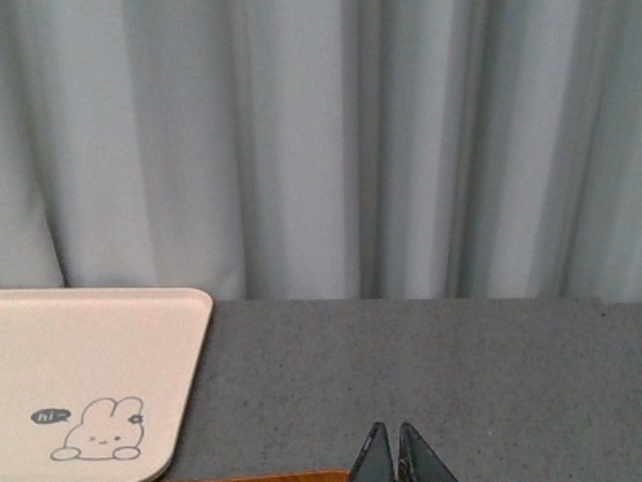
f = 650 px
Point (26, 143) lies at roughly 61 centimeters from the camera.
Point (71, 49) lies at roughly 56 centimeters from the camera.
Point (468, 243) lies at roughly 70 centimeters from the camera.
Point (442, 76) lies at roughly 59 centimeters from the camera.
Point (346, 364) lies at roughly 58 centimeters from the camera.
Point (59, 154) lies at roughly 61 centimeters from the camera.
